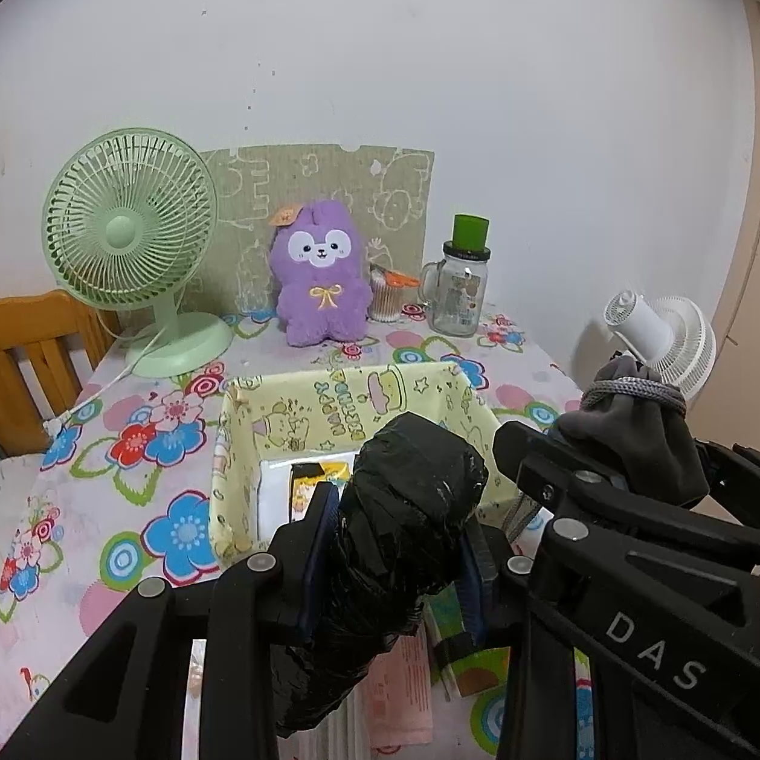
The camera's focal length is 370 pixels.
If I add a logo on one half, which half makes it overlap the green desk fan, right or left? Answer in JSON.
Answer: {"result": "left"}
If this photo were flipped horizontally, left to right, would the green desk fan be on the left or right side of the purple plush toy? Answer in JSON.
Answer: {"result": "right"}
Is the sign of range_to(the purple plush toy) minus range_to(the green desk fan) positive or negative? Answer in JSON.
Answer: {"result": "positive"}
If a background remover erased everything farther away than the nearer of the green desk fan and the purple plush toy, would the green desk fan be erased? Answer in JSON.
Answer: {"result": "no"}
